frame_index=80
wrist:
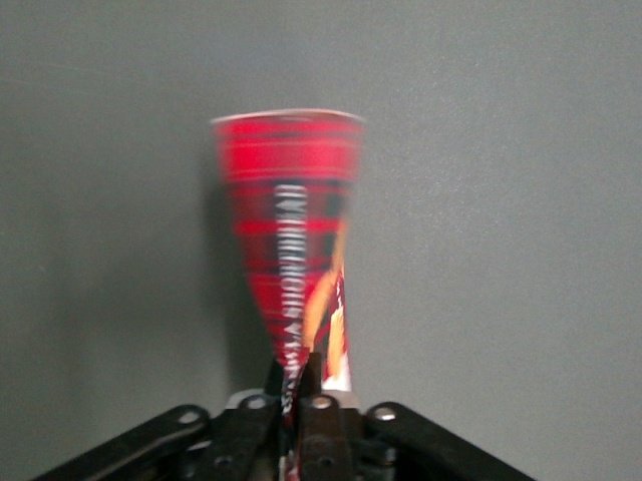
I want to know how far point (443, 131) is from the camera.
22.8 centimetres
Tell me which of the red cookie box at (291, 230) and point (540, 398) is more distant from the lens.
point (540, 398)
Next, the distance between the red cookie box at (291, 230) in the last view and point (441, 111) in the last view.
13.3 centimetres
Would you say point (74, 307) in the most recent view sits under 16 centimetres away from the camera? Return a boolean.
false
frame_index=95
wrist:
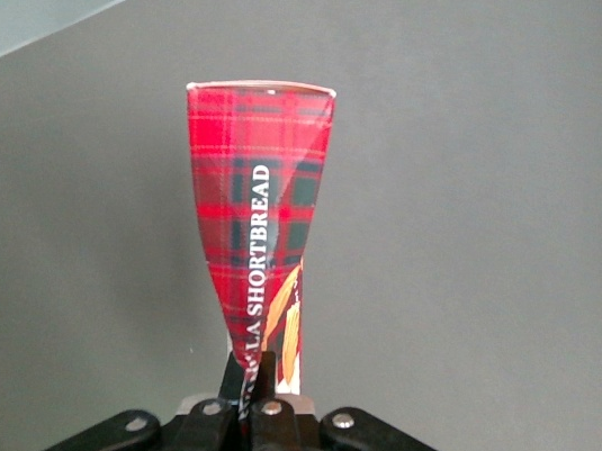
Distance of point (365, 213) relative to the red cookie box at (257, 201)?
41.1 centimetres
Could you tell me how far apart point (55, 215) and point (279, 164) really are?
47.4 centimetres
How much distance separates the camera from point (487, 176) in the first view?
23.3 centimetres
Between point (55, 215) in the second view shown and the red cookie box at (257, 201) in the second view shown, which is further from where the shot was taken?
point (55, 215) in the second view shown
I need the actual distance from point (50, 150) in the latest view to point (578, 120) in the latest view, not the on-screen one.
60.2 centimetres
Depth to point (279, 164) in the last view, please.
11.5 centimetres
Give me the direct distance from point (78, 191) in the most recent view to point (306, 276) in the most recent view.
28.5 centimetres
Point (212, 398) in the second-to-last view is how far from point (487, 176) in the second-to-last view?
21.7 centimetres
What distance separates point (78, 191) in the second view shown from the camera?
49.1 centimetres
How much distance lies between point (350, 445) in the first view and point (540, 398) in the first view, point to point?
20.6 centimetres
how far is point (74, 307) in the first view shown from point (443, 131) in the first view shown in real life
24.5 centimetres
